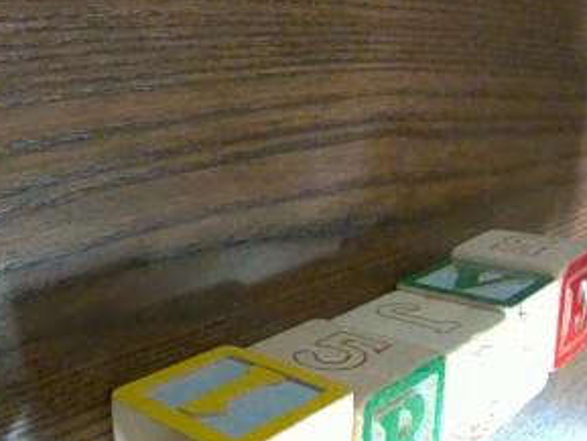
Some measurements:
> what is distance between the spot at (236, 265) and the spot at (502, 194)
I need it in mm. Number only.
120
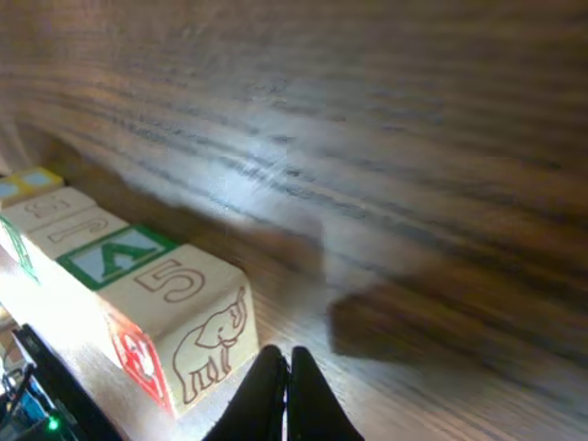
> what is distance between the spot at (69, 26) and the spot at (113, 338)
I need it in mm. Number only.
96
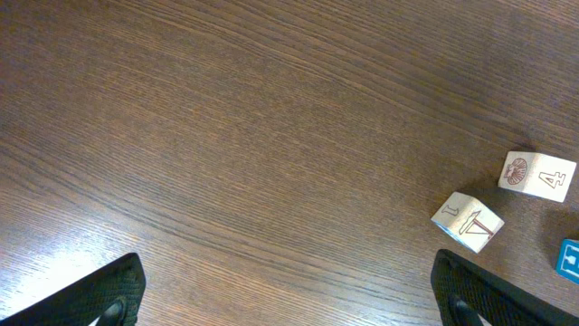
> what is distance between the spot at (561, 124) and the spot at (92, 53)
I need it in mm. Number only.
386
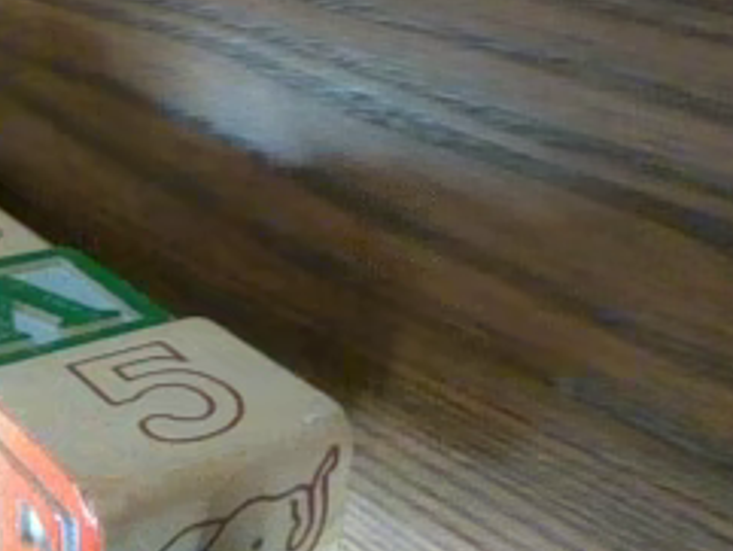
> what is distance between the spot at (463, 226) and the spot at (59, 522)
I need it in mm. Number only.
52
